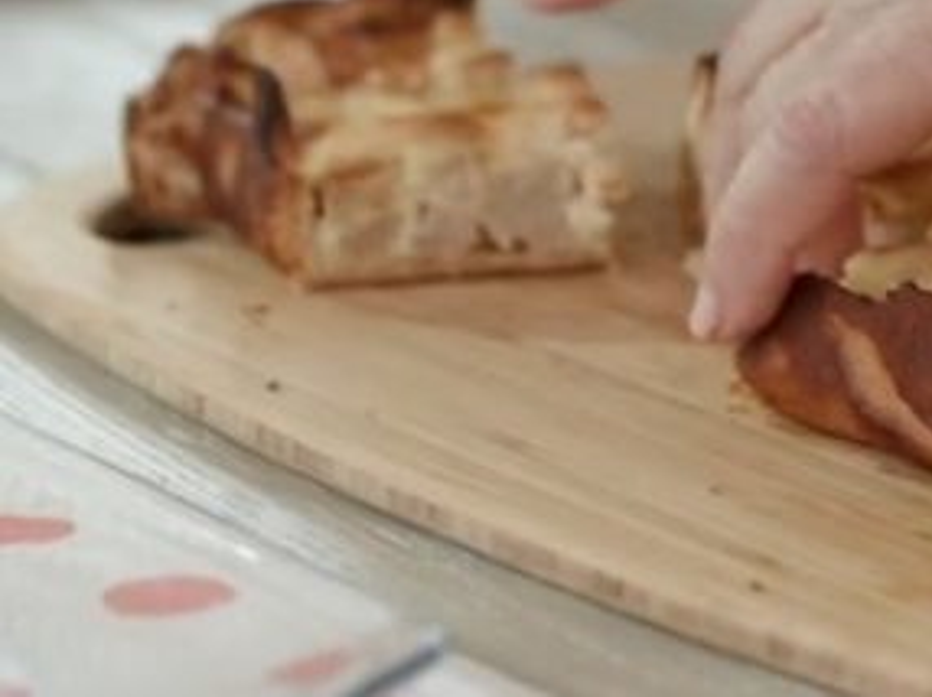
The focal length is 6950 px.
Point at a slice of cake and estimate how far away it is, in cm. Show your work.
Position in the image: (379, 141)
Edges: (125, 115), (620, 174)
Span in the image = sqrt((620 - 125)^2 + (174 - 115)^2) = 499 px
Real span ≈ 9.1 cm
Distance from the camera = focal length * real span / span in the image = 6950 * 9.1 / 499 = 126.7 cm
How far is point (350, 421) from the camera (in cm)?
117.0
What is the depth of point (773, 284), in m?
1.18
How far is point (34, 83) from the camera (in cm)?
141.3
